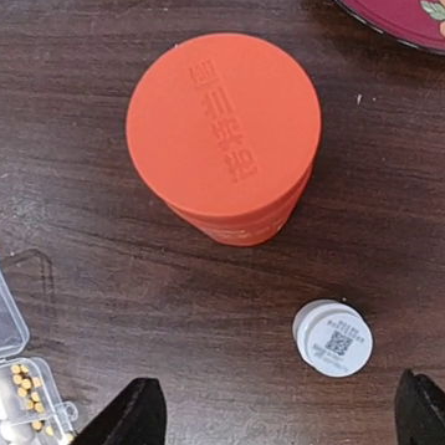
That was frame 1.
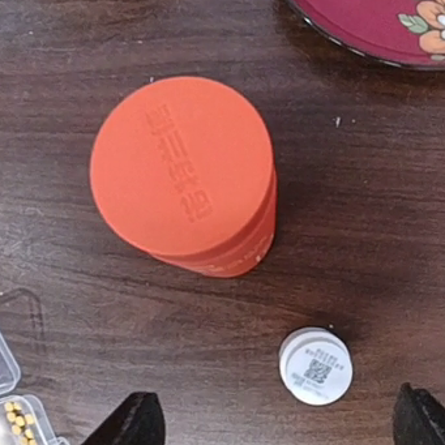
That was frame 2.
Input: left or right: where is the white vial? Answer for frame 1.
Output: right
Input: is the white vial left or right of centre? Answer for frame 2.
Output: right
